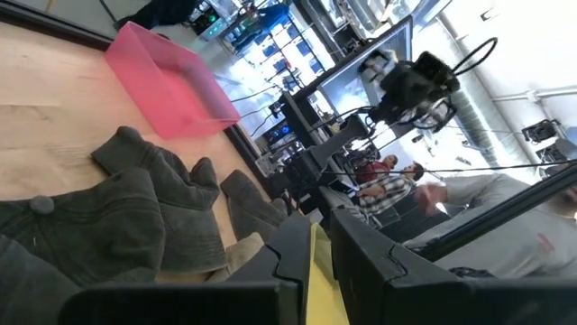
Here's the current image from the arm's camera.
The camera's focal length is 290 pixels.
**I'm trying to tell which is farther from the camera, pixel [324, 124] or pixel [314, 289].**
Between pixel [324, 124] and pixel [314, 289], the greater distance from the camera belongs to pixel [324, 124].

**Compare pixel [355, 100] with pixel [93, 125]: which one is closer to the camera?**
Checking pixel [355, 100] against pixel [93, 125], the one with less depth is pixel [93, 125].

**Is pixel [491, 132] further back in the scene than pixel [185, 117]?**
Yes.

**how far away is pixel [133, 273] from the camera in this shot
A rough figure will do.**
Measured from the camera, pixel [133, 273] is 218 millimeters away.

**how far between pixel [314, 289] and pixel [324, 124]
A rough figure will do.**
A straight line from pixel [314, 289] to pixel [324, 124] would be 733 millimeters long.

**Next, the distance between pixel [185, 117] and pixel [133, 273]. A rough figure will do.**
Pixel [133, 273] lies at a distance from pixel [185, 117] of about 309 millimeters.

